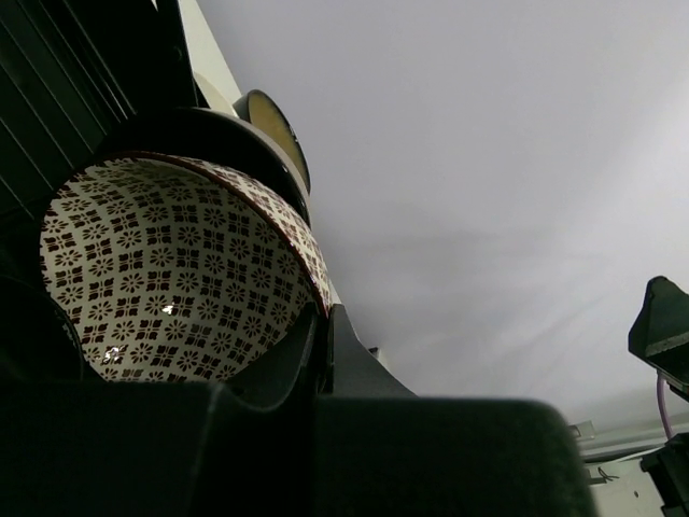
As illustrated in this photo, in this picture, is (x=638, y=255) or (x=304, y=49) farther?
(x=638, y=255)

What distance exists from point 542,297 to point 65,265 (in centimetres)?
65.8

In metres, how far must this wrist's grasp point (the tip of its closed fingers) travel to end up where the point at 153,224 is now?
0.08

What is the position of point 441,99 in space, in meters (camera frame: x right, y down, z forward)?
(0.134, -0.219, 0.570)

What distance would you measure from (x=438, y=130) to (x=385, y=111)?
7.8cm

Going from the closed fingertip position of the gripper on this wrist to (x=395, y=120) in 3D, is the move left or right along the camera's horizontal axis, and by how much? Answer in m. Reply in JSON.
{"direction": "right", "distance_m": 0.080}

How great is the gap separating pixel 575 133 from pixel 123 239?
1.917ft

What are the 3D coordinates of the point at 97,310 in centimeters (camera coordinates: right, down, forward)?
(-9.9, 2.0, 16.9)

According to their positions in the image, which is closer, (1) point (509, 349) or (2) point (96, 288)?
(2) point (96, 288)

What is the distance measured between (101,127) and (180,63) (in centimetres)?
5.8

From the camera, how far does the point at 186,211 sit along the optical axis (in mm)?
167

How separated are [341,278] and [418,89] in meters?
0.31

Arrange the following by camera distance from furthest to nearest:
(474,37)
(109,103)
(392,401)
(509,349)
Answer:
(509,349) > (474,37) > (109,103) > (392,401)

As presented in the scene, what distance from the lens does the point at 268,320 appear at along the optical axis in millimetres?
177

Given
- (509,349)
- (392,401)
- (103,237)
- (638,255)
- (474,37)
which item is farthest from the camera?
(509,349)

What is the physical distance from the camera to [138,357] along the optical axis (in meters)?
0.18

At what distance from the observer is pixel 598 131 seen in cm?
55.6

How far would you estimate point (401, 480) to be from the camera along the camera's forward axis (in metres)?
0.03

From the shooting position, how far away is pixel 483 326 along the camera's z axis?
2.291 feet

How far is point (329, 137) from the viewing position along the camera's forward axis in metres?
0.61

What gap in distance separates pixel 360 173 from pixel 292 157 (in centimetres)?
16.1

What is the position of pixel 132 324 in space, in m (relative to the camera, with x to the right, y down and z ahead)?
(-0.089, 0.027, 0.177)

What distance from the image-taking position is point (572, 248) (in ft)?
2.05

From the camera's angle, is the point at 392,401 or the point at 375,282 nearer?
the point at 392,401

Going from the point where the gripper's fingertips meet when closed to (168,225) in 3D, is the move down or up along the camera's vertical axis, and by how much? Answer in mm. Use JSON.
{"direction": "up", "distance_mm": 32}

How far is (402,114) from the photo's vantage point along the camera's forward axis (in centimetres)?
58.5

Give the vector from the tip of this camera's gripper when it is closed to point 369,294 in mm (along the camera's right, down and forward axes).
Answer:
(51, 38, 556)
